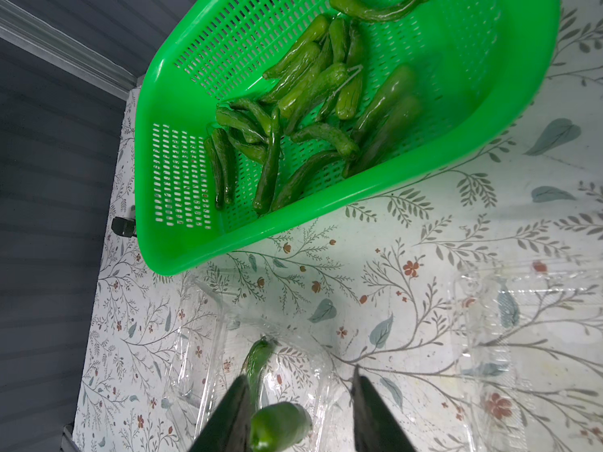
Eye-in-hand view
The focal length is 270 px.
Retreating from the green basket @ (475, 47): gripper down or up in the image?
down
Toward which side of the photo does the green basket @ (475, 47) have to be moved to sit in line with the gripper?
left
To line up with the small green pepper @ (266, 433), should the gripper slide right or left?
left
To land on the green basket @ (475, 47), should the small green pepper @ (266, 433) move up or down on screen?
up
